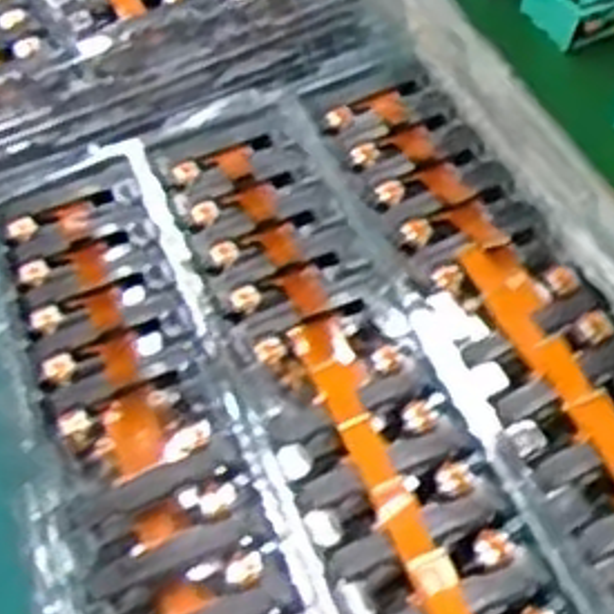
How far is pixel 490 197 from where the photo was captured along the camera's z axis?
58.1cm

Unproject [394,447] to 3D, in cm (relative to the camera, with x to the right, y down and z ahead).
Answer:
(3.4, 5.4, 49.3)

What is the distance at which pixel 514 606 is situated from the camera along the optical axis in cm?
43.8

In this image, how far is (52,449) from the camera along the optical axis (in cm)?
52.9

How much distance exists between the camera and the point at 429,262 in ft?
1.829

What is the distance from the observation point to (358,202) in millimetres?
597

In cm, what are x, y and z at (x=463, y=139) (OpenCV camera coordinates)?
(7.8, -8.3, 61.2)

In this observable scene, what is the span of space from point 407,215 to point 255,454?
144 millimetres

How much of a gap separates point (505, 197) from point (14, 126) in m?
0.258

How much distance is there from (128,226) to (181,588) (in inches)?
8.13

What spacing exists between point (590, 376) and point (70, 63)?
1.058 ft

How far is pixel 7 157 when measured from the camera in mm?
653

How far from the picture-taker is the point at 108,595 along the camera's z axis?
47.2 cm

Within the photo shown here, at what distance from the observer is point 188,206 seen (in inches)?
24.22

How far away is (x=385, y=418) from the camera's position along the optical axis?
0.505m

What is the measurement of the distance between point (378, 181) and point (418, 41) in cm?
11.1

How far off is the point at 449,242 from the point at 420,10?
17.7 centimetres

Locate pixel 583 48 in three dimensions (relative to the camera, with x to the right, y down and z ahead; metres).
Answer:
(0.167, -0.156, 0.731)
